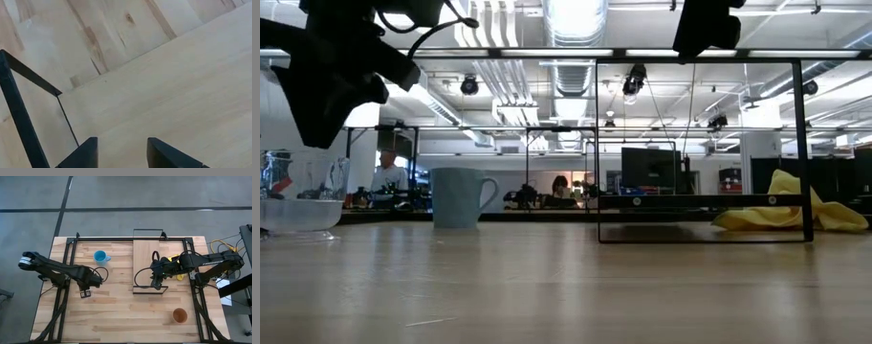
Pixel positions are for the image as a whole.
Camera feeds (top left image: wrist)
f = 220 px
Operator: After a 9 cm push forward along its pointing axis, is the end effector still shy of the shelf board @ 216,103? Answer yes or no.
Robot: Yes
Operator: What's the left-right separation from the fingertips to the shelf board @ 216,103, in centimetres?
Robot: 12.5 right
